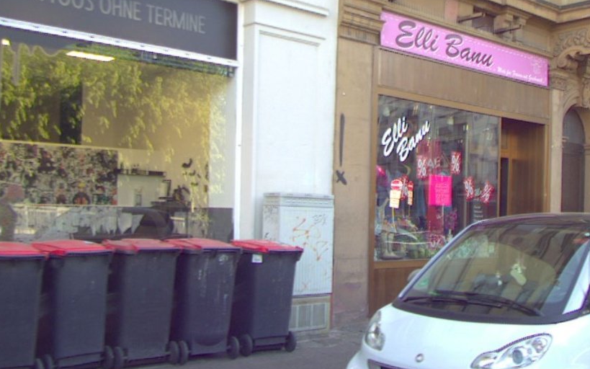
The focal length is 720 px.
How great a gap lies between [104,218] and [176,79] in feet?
7.16

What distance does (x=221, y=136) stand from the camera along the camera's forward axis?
8089 millimetres

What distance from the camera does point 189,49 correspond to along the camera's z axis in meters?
7.48

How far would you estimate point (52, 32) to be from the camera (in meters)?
6.58

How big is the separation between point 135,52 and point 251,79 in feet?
4.22

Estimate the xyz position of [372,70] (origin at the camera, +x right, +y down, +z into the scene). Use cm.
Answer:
(93, -133, 875)

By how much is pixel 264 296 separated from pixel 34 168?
4303 millimetres

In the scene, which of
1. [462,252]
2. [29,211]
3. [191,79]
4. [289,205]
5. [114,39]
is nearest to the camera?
[462,252]

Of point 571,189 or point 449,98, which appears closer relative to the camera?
point 449,98

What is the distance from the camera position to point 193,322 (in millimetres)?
6363

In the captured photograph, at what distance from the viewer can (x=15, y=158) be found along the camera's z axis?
9.32 meters

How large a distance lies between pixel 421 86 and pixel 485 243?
189 inches

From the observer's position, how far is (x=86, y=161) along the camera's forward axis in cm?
991

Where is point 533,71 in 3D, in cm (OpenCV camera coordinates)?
(367, -166, 1103)

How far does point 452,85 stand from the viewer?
31.9ft

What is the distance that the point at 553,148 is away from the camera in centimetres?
1128

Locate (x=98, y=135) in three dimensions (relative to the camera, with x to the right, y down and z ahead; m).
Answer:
(-3.26, -0.79, 11.96)

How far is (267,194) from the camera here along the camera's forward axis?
302 inches

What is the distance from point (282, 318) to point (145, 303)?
1467 millimetres

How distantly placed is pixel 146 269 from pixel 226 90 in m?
2.69

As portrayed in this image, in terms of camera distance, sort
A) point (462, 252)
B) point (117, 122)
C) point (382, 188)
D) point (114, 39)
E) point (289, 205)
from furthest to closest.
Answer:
point (117, 122), point (382, 188), point (289, 205), point (114, 39), point (462, 252)

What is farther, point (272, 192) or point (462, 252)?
point (272, 192)
